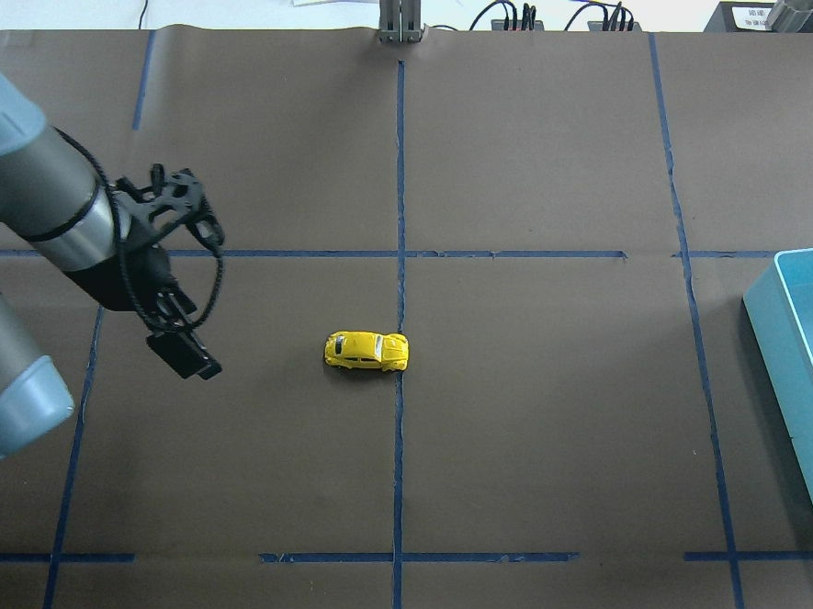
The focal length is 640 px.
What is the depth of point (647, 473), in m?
0.791
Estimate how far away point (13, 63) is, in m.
1.019
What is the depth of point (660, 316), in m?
0.863
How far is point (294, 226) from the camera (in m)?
0.907
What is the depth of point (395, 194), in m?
0.932
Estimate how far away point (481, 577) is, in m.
0.750
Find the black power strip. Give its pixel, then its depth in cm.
(619, 21), 112.6 cm
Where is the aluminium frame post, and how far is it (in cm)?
(399, 20), 98.9 cm
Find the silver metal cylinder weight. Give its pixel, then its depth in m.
(787, 16), 1.078 m
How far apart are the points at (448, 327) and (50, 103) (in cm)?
70.4
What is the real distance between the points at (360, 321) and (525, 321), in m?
0.222
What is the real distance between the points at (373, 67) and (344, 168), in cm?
19.8
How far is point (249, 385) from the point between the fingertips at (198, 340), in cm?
15.7
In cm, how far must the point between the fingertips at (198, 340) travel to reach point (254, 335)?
17.2
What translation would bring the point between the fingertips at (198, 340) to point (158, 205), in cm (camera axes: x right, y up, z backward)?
1.3, 11.6, 14.0
